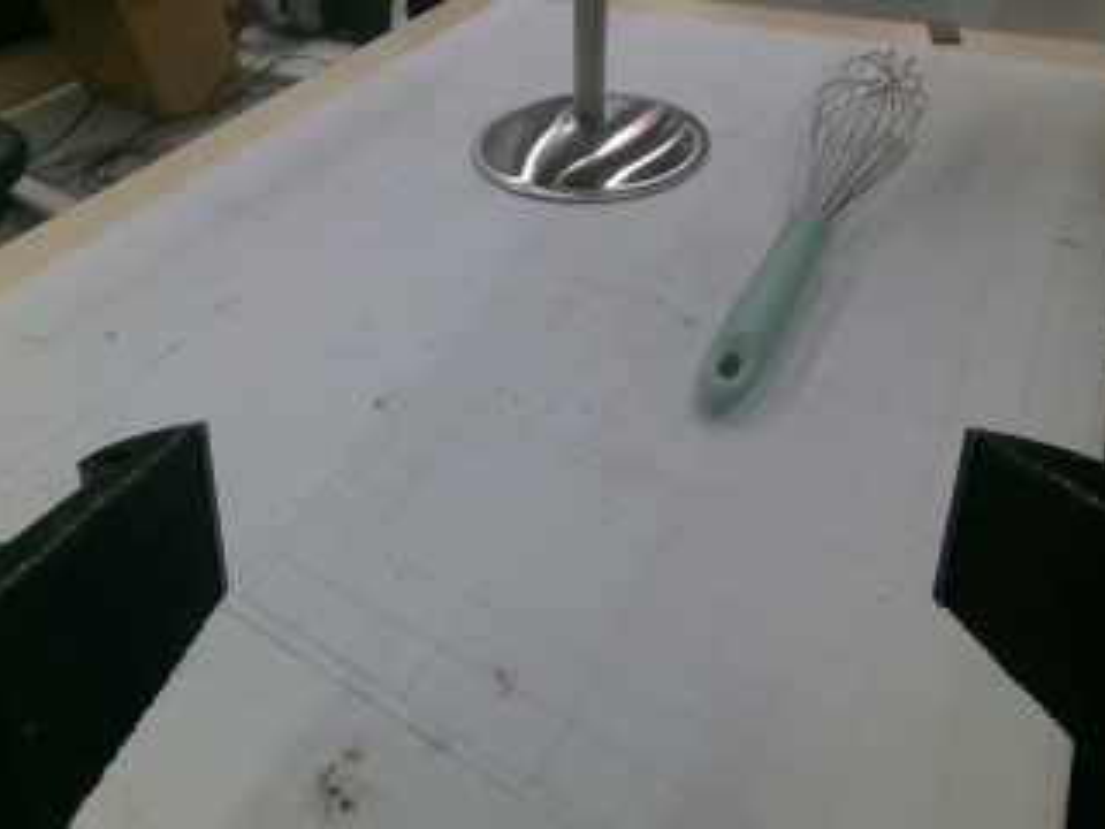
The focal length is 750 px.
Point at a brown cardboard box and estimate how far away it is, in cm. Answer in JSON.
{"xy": [150, 50], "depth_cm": 195.0}
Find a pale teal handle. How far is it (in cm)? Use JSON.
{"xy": [754, 322], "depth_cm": 31.1}
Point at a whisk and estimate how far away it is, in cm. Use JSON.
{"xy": [871, 98], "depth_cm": 50.1}
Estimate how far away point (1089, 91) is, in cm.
48.7
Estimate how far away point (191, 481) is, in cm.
8.7
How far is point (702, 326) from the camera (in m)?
0.345
